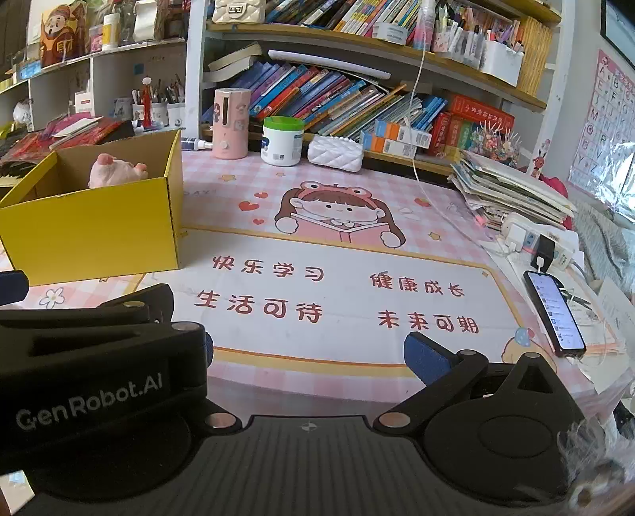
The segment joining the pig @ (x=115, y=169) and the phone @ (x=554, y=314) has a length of 64.7 cm.
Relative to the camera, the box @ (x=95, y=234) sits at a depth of 26.3 cm.
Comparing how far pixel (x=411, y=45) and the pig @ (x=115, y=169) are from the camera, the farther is pixel (x=411, y=45).
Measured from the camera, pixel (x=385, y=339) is 29.4 cm away.
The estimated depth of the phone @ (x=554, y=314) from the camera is 31.9 cm.
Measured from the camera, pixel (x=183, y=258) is 35.1 cm away.
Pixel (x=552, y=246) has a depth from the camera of 41.8 cm.
